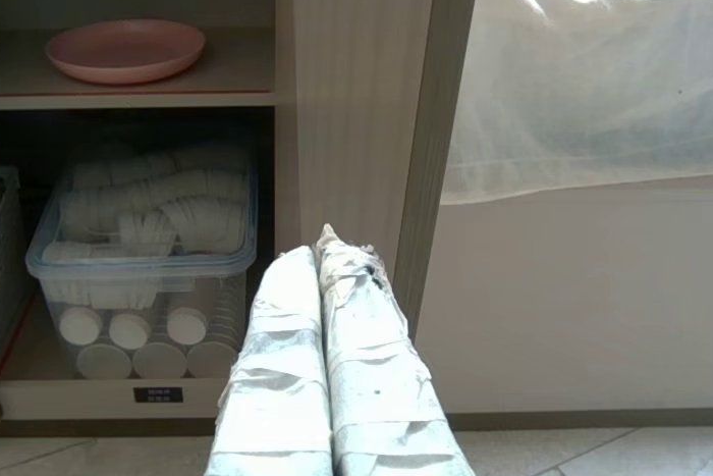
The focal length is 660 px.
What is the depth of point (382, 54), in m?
0.528
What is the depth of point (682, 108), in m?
0.740
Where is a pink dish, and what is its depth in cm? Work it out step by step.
Location: (136, 60)
Endpoints: (49, 57), (203, 47)
Size in the image = sqrt((203 - 49)^2 + (57 - 47)^2) = 154 px
True size ≈ 19.2 cm
Depth = focal length * true size / size in the image = 660 * 19.2 / 154 = 82.3 cm
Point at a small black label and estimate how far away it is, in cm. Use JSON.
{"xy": [168, 394], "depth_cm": 94.4}
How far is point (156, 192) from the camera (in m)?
1.009
